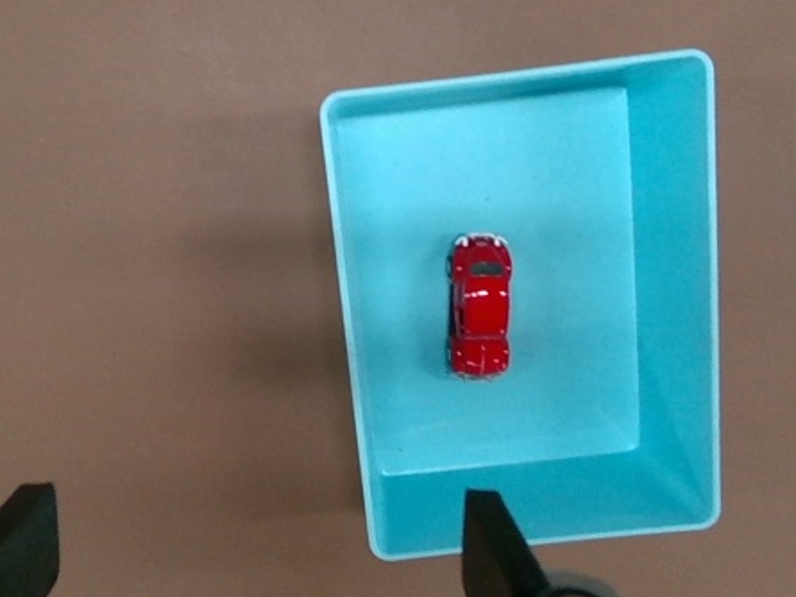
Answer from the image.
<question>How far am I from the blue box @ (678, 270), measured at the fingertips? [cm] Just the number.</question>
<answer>41.7</answer>
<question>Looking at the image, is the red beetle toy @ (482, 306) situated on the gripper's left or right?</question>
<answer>right</answer>
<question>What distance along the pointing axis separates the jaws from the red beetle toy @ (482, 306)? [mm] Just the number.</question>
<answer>349</answer>
